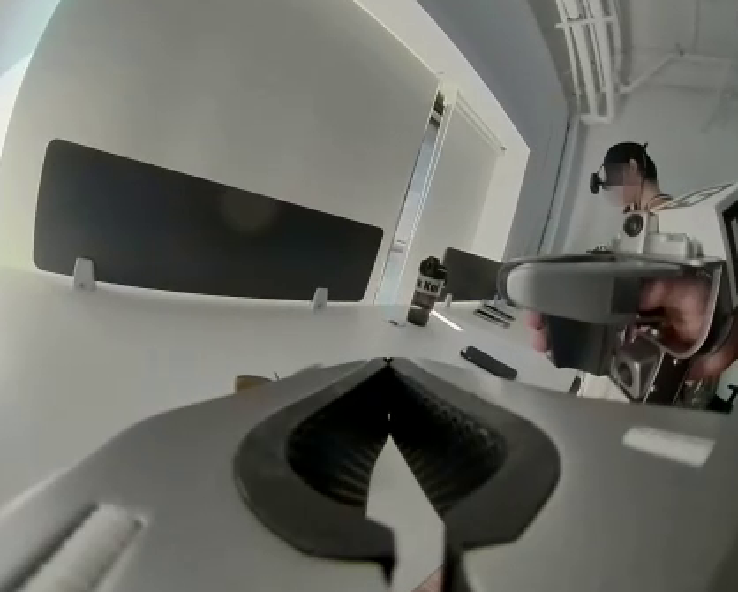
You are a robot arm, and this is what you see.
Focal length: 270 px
> Which is the closer of the two, the surface at 565,204 or the surface at 315,285?
(A) the surface at 315,285
(B) the surface at 565,204
A
> Using depth, how far is the surface at 572,46 from the surface at 315,285?
(A) 2.780 meters
(B) 8.359 meters
(C) 4.820 meters
(D) 14.495 meters
A
> How far off is the surface at 527,446 from whoever took this picture?
(A) 0.051 meters
(B) 0.141 meters
(C) 0.234 meters
(D) 0.085 meters
A
> How far off is the surface at 428,407 from whoever took this picture?
(A) 0.088 meters
(B) 0.193 meters
(C) 0.421 meters
A
> How far would I have to move to get from the surface at 565,204 to the surface at 527,446 in a straight line?
(A) 5.704 meters
(B) 3.310 meters
B
> Give the range difference of the surface at 221,294 relative to the surface at 188,333.
(A) 0.134 meters
(B) 0.213 meters
A
> Estimate depth: the surface at 572,46.
(A) 2.345 meters
(B) 8.602 meters
(C) 4.491 meters
(D) 1.224 meters
D
